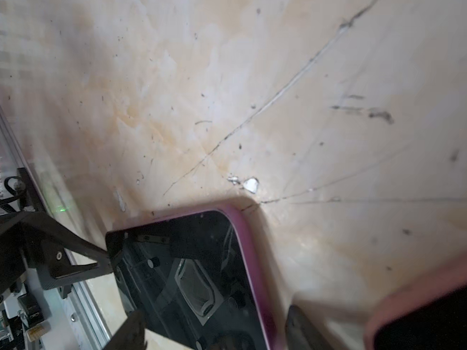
Prompt: Q: how far are the fingertips from the pink-rimmed phone near [458, 331]?
Response: 72 mm

